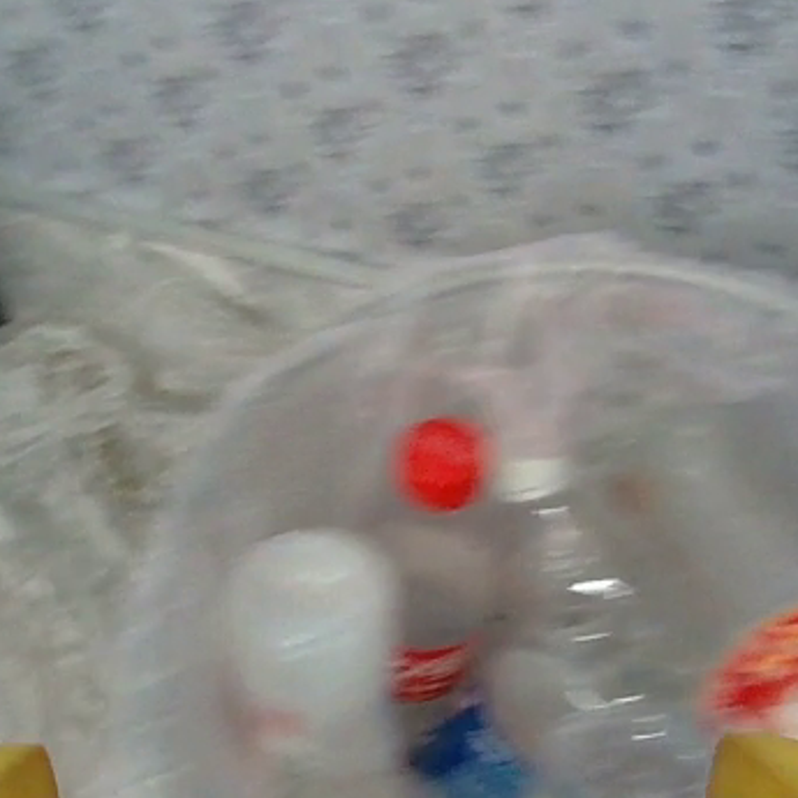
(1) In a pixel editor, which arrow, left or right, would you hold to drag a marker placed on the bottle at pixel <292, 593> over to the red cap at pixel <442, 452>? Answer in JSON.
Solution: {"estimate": "right"}
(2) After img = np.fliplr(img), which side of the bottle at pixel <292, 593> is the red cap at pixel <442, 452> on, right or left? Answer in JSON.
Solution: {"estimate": "left"}
